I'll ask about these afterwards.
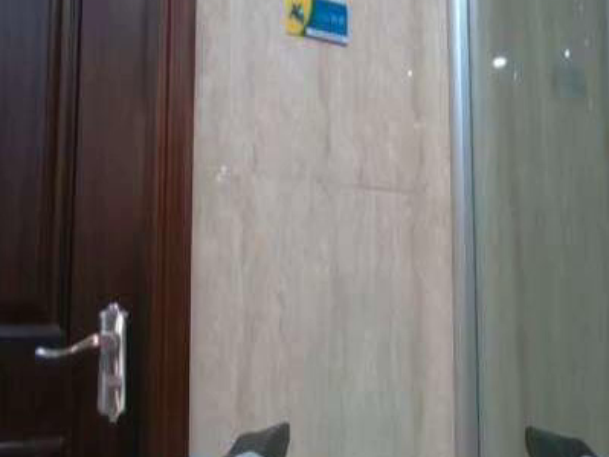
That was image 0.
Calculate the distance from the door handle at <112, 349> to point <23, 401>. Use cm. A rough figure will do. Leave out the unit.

14

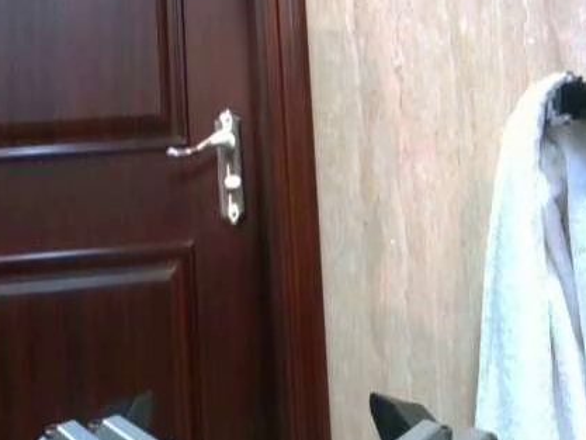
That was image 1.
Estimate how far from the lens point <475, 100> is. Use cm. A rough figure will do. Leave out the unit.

78

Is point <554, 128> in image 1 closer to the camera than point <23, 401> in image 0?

Yes.

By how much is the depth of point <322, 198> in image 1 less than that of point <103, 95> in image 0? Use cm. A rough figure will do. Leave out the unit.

24

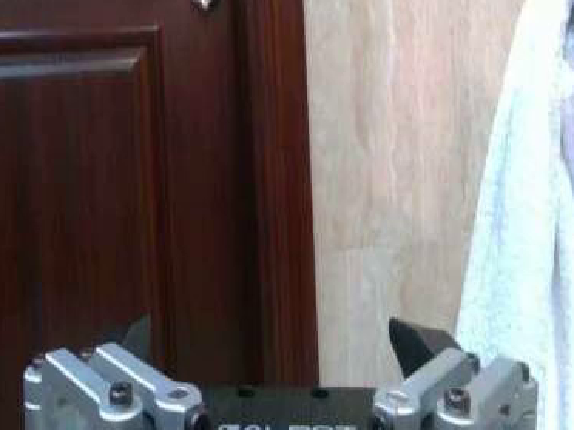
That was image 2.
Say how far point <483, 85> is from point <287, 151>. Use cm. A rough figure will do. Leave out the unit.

32

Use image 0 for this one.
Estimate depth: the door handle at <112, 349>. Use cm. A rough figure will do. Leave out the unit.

90

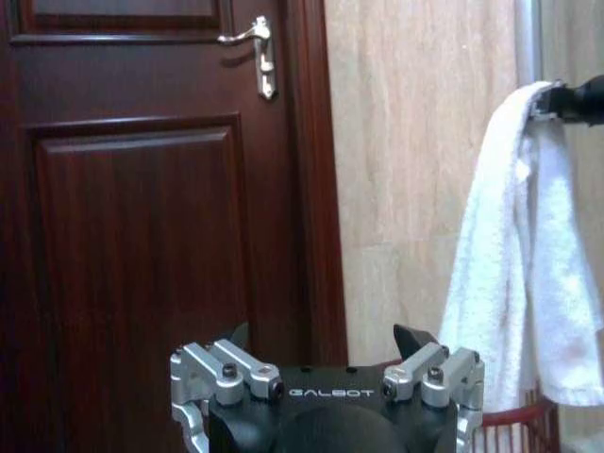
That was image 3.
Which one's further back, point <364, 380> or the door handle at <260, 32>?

door handle at <260, 32>

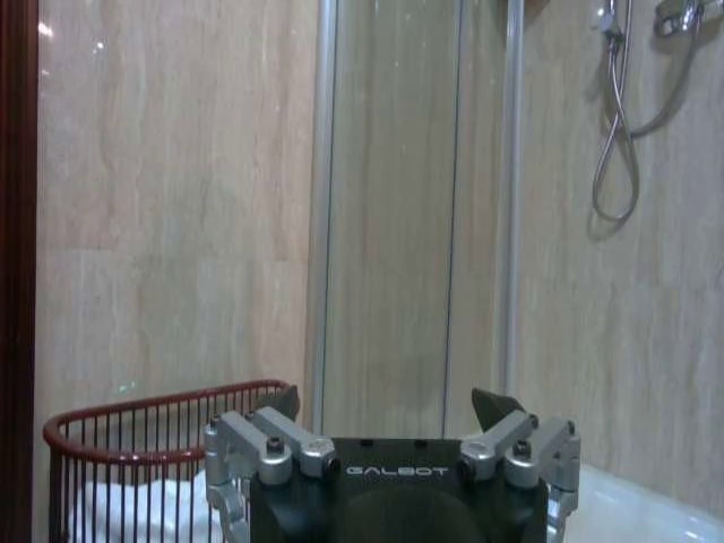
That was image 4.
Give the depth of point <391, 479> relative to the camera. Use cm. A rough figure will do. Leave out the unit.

13

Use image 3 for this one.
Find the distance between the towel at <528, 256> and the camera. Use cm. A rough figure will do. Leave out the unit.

48

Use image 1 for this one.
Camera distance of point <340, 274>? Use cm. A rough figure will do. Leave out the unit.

72

